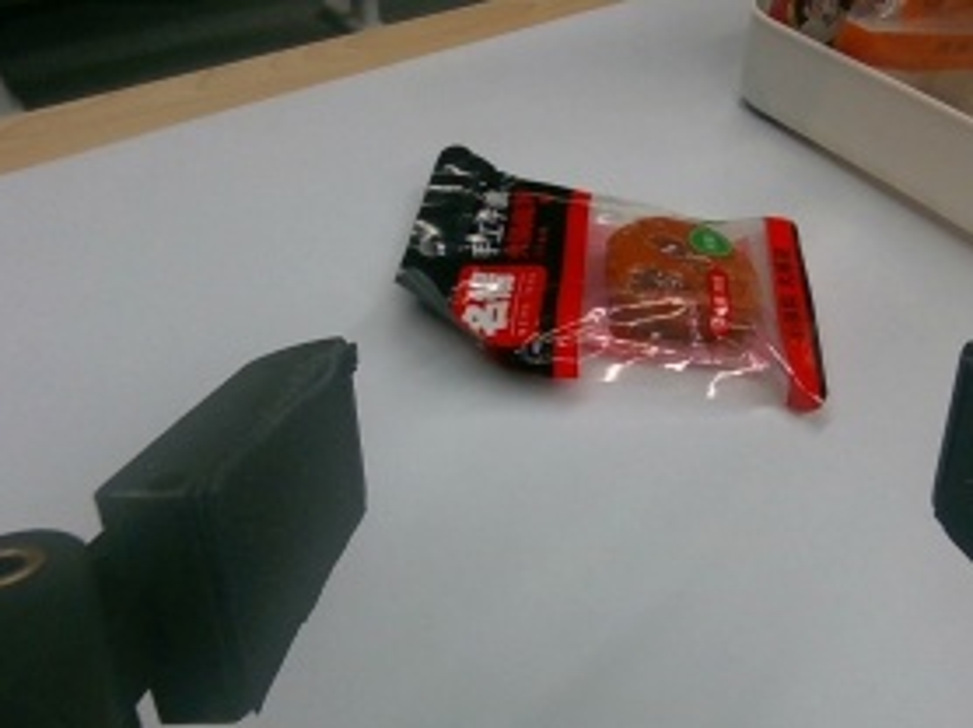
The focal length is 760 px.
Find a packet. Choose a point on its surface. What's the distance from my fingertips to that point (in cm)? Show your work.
Where the fingertips would meet: pixel (635, 387), depth: about 10.8 cm
Packet: pixel (593, 288), depth: about 27.7 cm
Ahead = object depth - fingertip depth = 27.7 - 10.8 = 16.9 cm
Right of the fingertips: about -0.8 cm
Down from the fingertips: about -4.3 cm
Straight-line distance = sqrt(ahead^2 + right^2 + down^2) = sqrt(16.9^2 + (-0.8)^2 + (-4.3)^2) = 17.5 cm
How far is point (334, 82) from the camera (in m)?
0.373
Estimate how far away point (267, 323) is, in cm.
26.5
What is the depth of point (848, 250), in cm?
34.2
